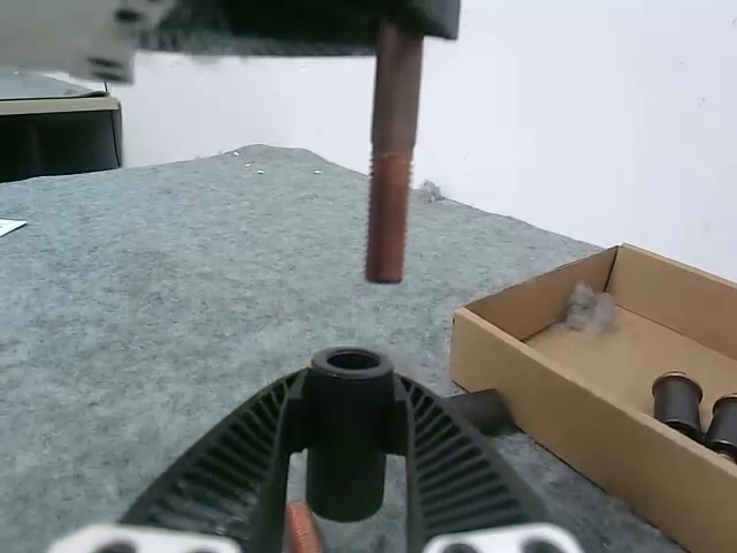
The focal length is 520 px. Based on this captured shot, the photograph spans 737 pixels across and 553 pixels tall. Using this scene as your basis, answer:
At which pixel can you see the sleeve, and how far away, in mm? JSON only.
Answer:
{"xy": [347, 451], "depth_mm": 114}

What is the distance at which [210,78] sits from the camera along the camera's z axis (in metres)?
0.812

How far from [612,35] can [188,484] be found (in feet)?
1.428

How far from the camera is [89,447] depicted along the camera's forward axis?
215 mm

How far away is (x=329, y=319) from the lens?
31.7 cm

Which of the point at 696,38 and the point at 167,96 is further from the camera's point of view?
the point at 167,96

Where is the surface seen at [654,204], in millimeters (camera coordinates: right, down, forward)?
(217, -57, 412)

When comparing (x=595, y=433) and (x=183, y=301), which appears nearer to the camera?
(x=595, y=433)

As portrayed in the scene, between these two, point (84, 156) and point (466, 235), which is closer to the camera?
point (466, 235)

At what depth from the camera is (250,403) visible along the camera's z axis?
0.107 metres

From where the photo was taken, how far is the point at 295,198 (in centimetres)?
52.8

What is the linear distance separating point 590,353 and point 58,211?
1.481 feet

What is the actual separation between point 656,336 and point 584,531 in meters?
0.163

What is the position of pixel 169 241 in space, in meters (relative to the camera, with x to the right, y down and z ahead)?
(-0.168, -0.029, 0.416)

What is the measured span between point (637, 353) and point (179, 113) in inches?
33.75

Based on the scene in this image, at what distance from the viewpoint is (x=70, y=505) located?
189 mm

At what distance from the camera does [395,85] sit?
0.103m

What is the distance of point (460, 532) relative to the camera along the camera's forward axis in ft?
0.250
